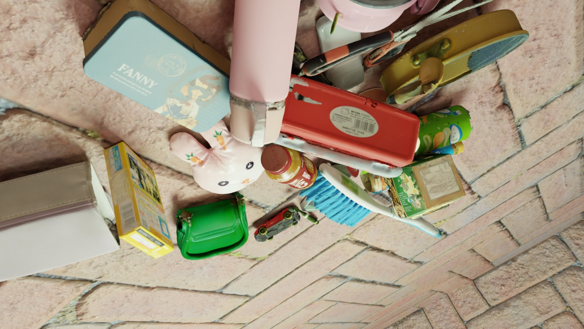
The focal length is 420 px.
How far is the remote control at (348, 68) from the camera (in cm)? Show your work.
Edge pixels: (325, 15), (339, 88)
Physical size across the line of sight ~ 10.0 cm
Size in pixels = sqrt((339 - 325)**2 + (88 - 15)**2) = 74 px
Distance from the camera = focal length * physical size / size in pixels = 420 * 10.0 / 74 = 56.8 cm
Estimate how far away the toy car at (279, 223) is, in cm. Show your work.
Edge pixels: (255, 238), (297, 212)
Physical size across the line of sight ~ 10.5 cm
Size in pixels = sqrt((297 - 255)**2 + (238 - 212)**2) = 49 px
Distance from the camera = focal length * physical size / size in pixels = 420 * 10.5 / 49 = 90.0 cm
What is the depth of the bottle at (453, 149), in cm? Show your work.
Edge pixels: (361, 180), (464, 148)
Physical size across the line of sight ~ 22.0 cm
Size in pixels = sqrt((464 - 361)**2 + (180 - 148)**2) = 108 px
Distance from the camera = focal length * physical size / size in pixels = 420 * 22.0 / 108 = 85.6 cm
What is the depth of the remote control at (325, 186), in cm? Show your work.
Edge pixels: (299, 194), (357, 194)
Physical size across the line of sight ~ 11.7 cm
Size in pixels = 357 - 299 = 58 px
Distance from the camera = focal length * physical size / size in pixels = 420 * 11.7 / 58 = 84.7 cm
